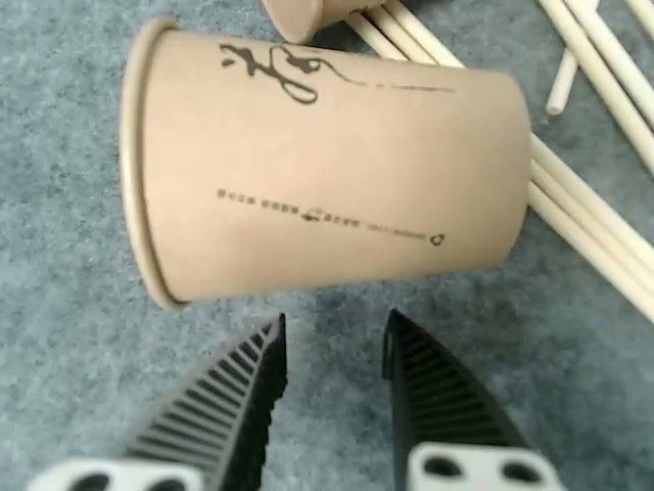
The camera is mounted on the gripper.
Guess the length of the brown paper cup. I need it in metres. 0.083 m
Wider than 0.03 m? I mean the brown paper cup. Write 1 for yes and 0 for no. 1
